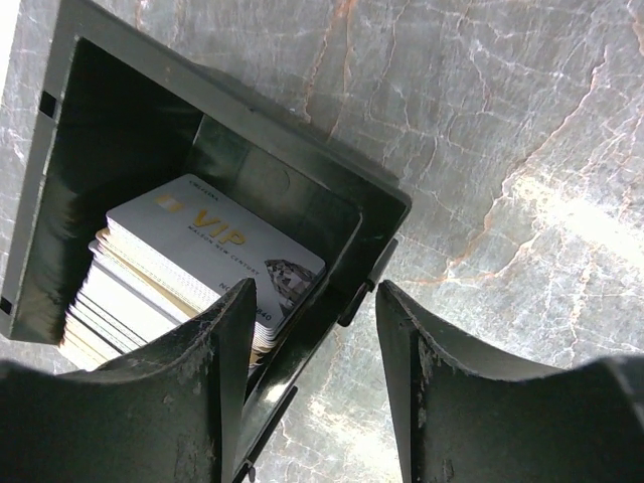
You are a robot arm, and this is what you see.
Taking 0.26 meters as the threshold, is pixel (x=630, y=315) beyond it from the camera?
nope
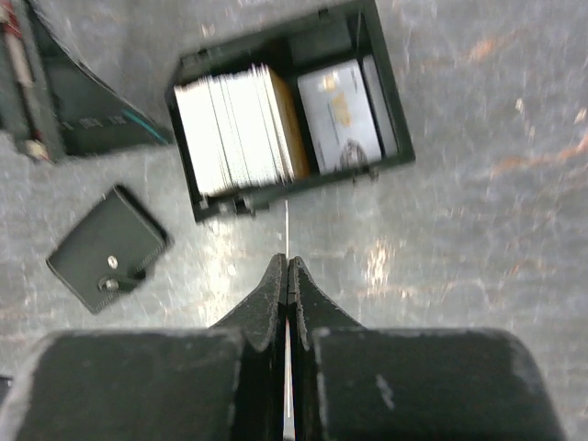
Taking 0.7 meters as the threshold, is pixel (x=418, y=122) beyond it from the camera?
nope
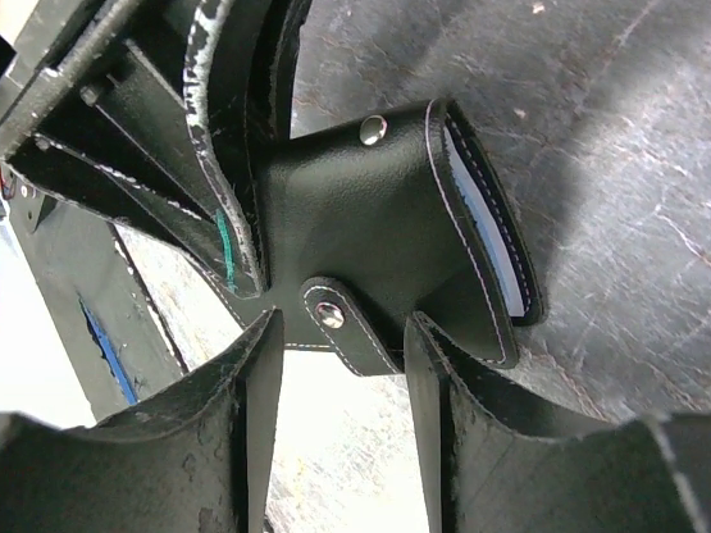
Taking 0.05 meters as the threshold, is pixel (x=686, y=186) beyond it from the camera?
yep
